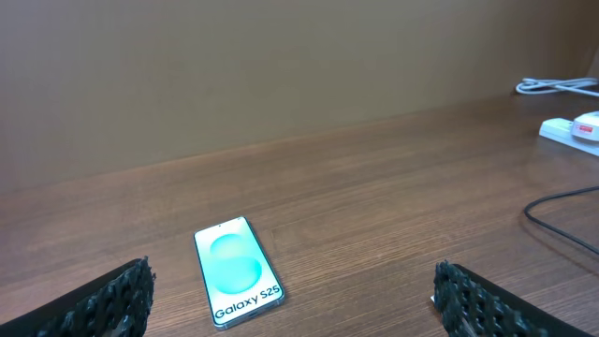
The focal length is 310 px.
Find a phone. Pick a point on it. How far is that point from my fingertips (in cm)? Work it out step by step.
Where the fingertips would meet: pixel (297, 276), depth ≈ 9.5 cm
Phone: pixel (244, 288), depth ≈ 30.0 cm
Ahead = object depth − fingertip depth = 30.0 − 9.5 = 20.5 cm
Right of the fingertips ≈ -5.4 cm
Down from the fingertips ≈ 8.4 cm
Straight-line distance = √(ahead² + right² + down²) = √(20.5² + (-5.4)² + 8.4²) = 22.8 cm
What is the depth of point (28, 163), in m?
0.531
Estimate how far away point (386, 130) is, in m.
0.644
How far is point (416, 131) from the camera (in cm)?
63.1
